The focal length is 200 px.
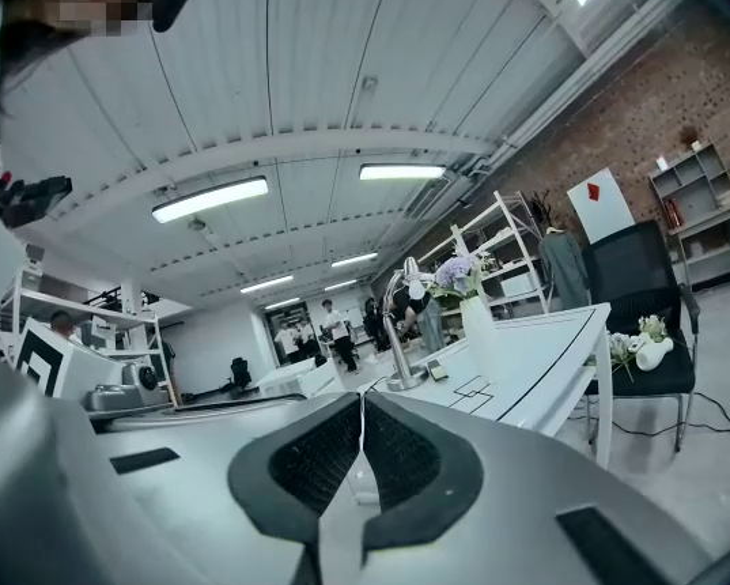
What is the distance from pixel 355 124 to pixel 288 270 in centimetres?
352.9

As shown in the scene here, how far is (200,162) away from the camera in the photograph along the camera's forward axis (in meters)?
1.349

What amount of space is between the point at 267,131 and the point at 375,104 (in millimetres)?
1047

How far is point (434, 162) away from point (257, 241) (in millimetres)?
3097

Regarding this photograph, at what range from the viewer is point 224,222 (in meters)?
2.455

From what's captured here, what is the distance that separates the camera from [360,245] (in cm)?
481.1

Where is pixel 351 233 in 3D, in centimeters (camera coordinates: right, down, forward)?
(-28.1, -123.3, 418.1)

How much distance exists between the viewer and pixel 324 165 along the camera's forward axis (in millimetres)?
2200

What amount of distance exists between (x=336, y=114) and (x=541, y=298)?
3.011 m

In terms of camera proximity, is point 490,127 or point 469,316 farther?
point 490,127

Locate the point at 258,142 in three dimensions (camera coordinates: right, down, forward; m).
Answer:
(-0.962, -1.373, 1.507)

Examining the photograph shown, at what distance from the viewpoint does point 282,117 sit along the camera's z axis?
1.402m

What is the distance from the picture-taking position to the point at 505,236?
2415 millimetres

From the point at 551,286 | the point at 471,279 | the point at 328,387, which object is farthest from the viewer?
the point at 551,286

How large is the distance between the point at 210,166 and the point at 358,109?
1456 millimetres

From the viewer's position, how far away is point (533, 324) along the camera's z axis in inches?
26.48

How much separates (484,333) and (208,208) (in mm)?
2961

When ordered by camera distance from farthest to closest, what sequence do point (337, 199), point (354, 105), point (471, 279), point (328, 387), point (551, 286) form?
point (337, 199), point (551, 286), point (354, 105), point (328, 387), point (471, 279)

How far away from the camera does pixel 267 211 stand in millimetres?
2638

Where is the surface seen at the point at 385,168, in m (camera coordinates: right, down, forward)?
(0.222, -1.343, 2.021)

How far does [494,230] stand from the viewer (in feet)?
9.830

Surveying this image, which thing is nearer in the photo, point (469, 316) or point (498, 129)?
point (469, 316)

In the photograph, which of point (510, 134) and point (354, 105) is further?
point (510, 134)
